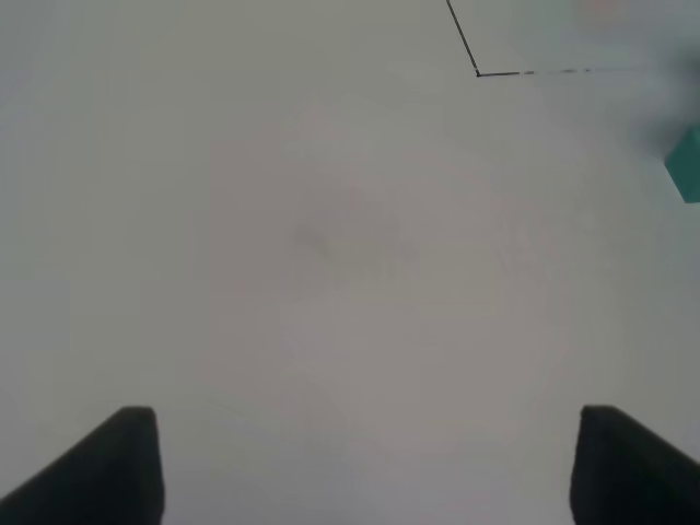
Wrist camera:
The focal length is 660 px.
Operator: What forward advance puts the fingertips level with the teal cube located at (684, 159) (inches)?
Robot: 13.9
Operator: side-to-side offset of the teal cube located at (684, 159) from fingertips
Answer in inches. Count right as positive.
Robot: +8.9
